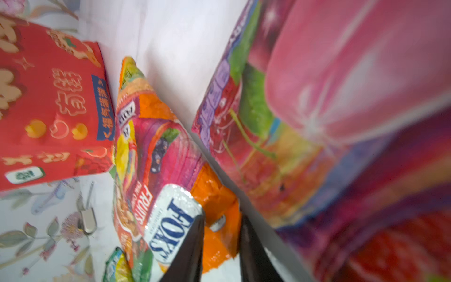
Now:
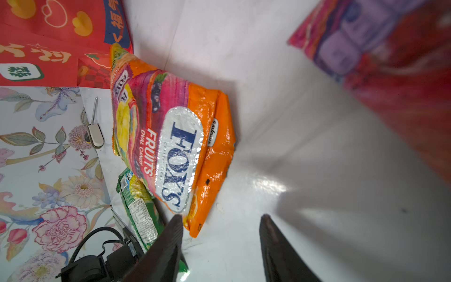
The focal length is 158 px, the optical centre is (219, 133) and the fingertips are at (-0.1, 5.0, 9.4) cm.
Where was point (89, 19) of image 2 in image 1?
[85, 127]
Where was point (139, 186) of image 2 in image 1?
[126, 270]
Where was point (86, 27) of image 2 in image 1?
[82, 132]
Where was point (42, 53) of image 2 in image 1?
[46, 157]
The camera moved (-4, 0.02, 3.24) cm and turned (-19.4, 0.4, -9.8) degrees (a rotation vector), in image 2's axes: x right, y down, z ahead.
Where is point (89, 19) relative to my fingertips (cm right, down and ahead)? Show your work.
Same point in image 1: (85, 127)
Lens distortion: small, but non-square pixels can throw off triangulation
Estimated depth ≈ 15.6 cm
Right of the camera ≈ -12.8 cm
Down from the camera ≈ -10.6 cm
Offset = (right, down, depth) − fingertips = (-12.8, -10.6, 15.6) − (-0.1, 5.0, 9.4) = (-12.7, -15.6, 6.2) cm
If I closed now, would that point be between the fingertips? no
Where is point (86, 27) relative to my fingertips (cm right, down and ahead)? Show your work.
Same point in image 1: (82, 132)
Lens distortion: small, but non-square pixels can throw off triangulation
Estimated depth ≈ 15.7 cm
Right of the camera ≈ -13.3 cm
Down from the camera ≈ -9.9 cm
Offset = (right, down, depth) − fingertips = (-13.3, -9.9, 15.7) − (-0.1, 5.0, 9.4) = (-13.2, -14.9, 6.3) cm
If I closed now, would that point be between the fingertips? no
